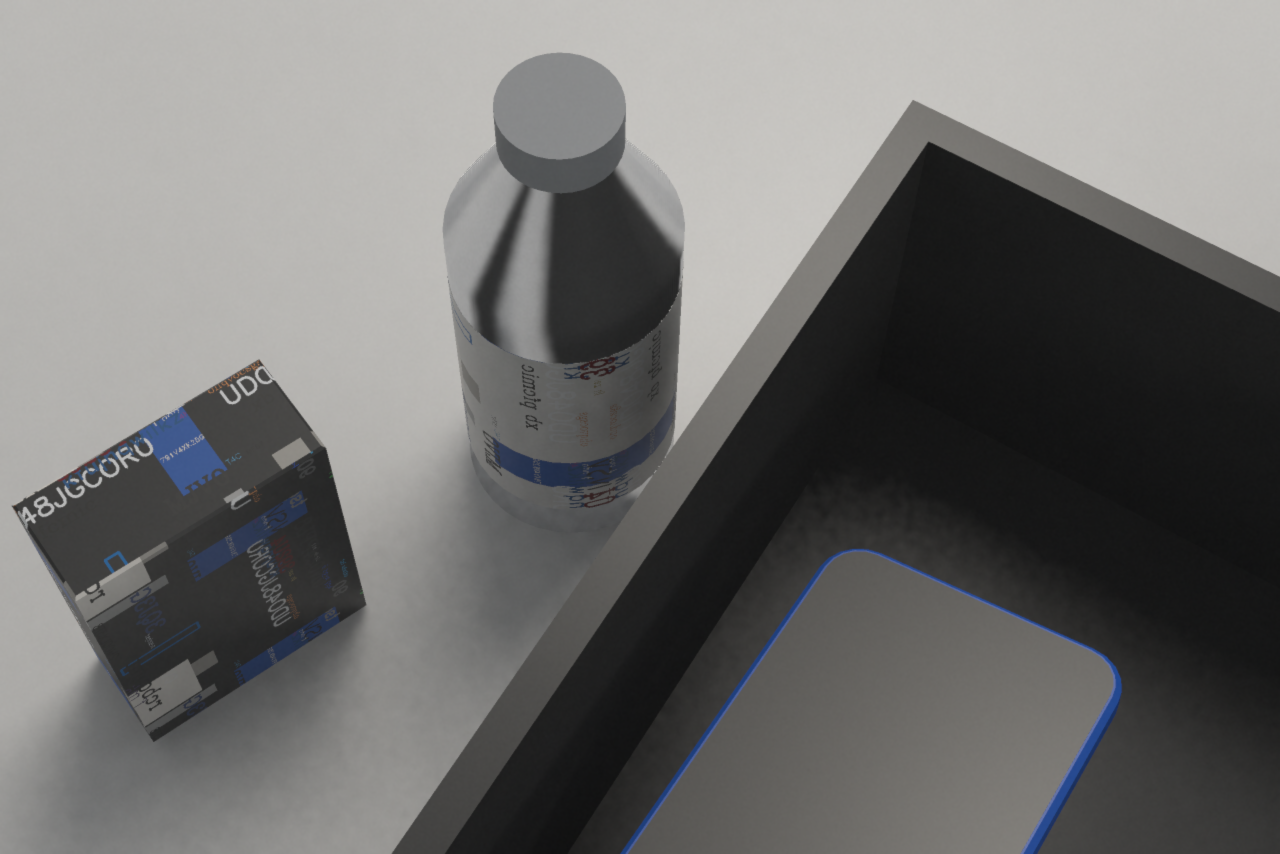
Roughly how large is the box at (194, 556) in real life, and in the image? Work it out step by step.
True size ≈ 7.0 cm
Edge pixels: (79, 625), (332, 475)
Apparent size = √((332 - 79)² + (625 - 475)²) = 294 px
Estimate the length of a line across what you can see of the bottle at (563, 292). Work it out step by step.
True size ≈ 5.8 cm
Edge pixels: (451, 306), (682, 278)
Apparent size = √((682 - 451)² + (306 - 278)²) = 233 px
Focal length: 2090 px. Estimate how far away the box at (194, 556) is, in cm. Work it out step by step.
Distance = focal length × true size / apparent size = 2090 × 7.0 / 294 = 49.8 cm
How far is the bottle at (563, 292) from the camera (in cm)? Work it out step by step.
Distance = focal length × true size / apparent size = 2090 × 5.8 / 233 = 52.0 cm
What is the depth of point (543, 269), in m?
0.490
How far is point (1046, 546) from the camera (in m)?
0.593
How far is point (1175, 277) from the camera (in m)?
0.505
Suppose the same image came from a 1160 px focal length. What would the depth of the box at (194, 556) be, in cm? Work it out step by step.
Distance = focal length × true size / apparent size = 1160 × 7.0 / 294 = 27.6 cm
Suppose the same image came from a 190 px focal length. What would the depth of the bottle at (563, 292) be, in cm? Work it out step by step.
Distance = focal length × true size / apparent size = 190 × 5.8 / 233 = 4.7 cm
